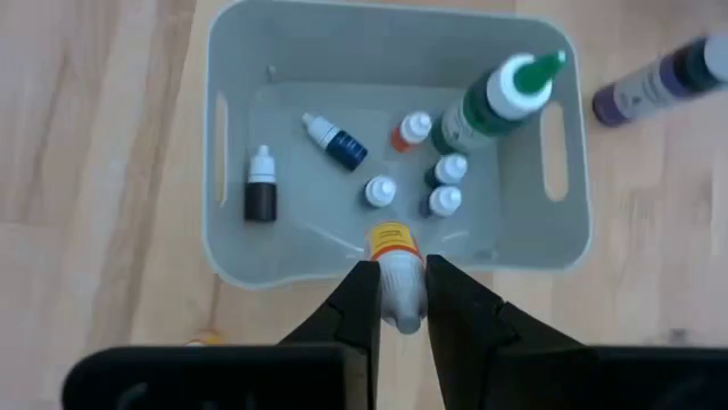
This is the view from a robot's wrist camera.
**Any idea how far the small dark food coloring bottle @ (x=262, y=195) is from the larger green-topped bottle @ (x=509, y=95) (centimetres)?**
15.0 centimeters

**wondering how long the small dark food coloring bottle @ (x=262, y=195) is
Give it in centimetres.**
4.8 centimeters

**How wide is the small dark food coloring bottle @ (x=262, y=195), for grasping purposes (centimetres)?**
1.7 centimeters

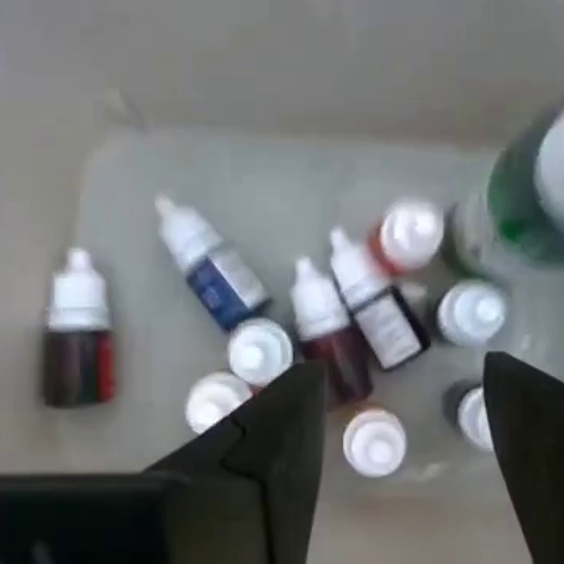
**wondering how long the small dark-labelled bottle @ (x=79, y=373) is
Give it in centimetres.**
5.0 centimeters

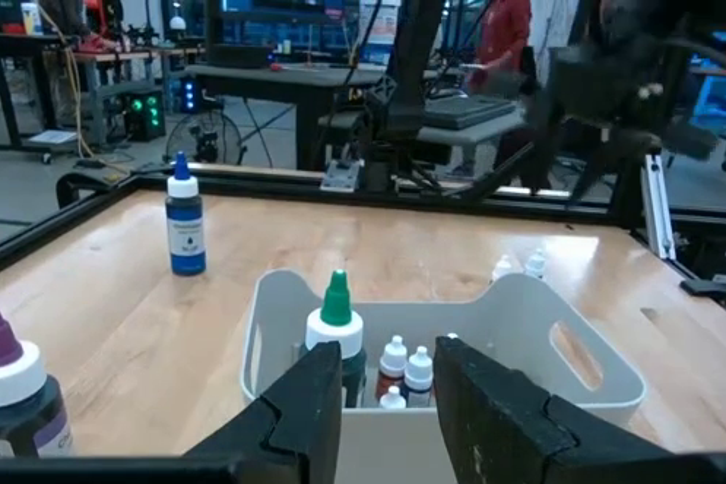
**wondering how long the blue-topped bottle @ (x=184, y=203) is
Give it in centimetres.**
11.4 centimeters

